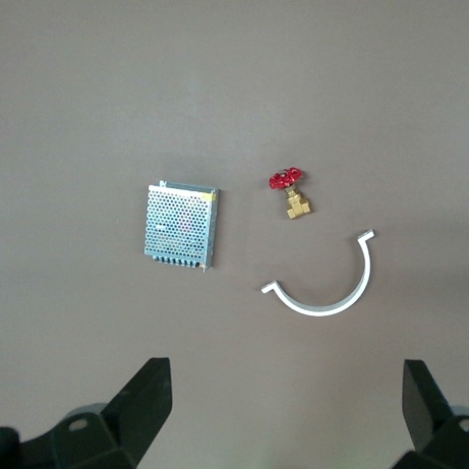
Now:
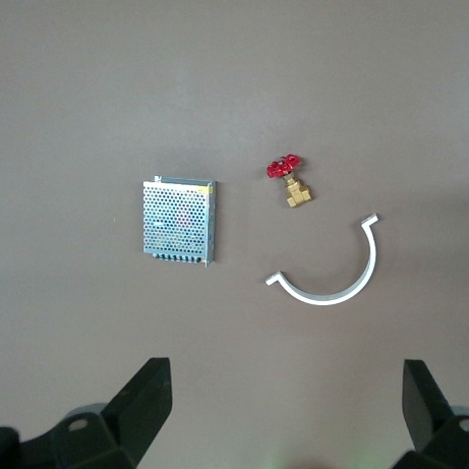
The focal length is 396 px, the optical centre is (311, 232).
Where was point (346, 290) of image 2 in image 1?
[339, 302]
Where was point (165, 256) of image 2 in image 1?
[164, 259]
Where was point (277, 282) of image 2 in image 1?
[272, 290]
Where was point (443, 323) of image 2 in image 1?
[432, 340]
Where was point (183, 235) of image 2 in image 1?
[184, 239]
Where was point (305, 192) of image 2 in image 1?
[305, 205]
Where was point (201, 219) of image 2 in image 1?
[203, 225]
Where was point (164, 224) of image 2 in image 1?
[166, 227]
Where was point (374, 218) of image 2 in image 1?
[371, 233]
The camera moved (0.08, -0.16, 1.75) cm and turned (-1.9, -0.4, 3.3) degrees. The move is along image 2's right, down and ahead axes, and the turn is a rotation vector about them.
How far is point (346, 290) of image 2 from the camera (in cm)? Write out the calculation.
Match in image 1: (339, 302)
Lens distortion: small
Corrected for the turn = (339, 302) rotated by (1.9, 0.4, -3.3) degrees = (345, 287)
Parallax in y = 287 - 290 = -3 px, too small to triangulate
Depth ≈ 62.4 cm
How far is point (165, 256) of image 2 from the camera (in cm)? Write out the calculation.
Match in image 1: (164, 259)
Lens distortion: small
Corrected for the turn = (164, 259) rotated by (1.9, 0.4, -3.3) degrees = (169, 254)
Parallax in x = 169 - 165 = 4 px, too small to triangulate
Depth ≈ 60.9 cm
